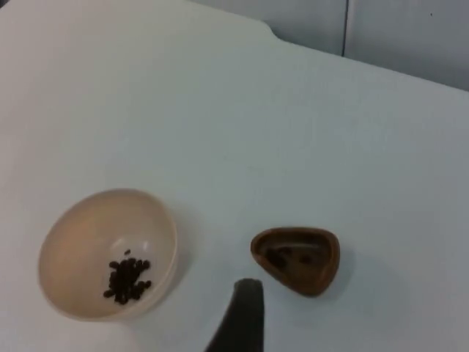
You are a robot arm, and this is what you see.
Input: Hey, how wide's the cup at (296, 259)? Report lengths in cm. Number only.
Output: 8.6
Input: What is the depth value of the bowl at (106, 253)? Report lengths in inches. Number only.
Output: 20.3
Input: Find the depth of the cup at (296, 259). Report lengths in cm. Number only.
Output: 47.2
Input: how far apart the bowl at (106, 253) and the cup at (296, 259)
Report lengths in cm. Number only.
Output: 21.7
